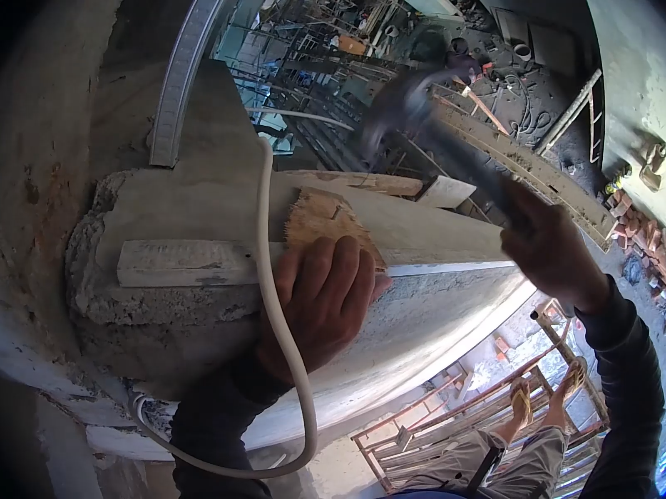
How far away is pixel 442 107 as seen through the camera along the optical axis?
3.599 ft

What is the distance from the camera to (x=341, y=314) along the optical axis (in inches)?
7.30

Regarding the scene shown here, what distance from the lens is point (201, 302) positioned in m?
0.174

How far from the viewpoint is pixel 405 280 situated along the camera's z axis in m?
0.295

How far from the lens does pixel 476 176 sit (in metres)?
0.193

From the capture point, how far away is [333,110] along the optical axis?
211.9 cm

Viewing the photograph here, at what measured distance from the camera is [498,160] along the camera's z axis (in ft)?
2.993

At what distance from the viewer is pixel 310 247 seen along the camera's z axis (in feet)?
0.628

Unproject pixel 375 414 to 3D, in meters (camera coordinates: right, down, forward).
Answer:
(0.454, 1.875, 2.447)

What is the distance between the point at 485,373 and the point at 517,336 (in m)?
0.610

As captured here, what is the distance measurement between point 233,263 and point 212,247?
23 mm

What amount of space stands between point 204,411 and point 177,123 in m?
0.347

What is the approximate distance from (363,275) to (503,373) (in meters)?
3.049

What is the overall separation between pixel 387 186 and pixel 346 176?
6.14 inches

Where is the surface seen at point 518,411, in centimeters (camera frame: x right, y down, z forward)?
(77.4, 68.6, 70.0)

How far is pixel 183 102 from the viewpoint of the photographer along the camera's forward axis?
8.68 inches

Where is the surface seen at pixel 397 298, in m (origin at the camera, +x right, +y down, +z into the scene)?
(0.085, 0.065, 0.326)
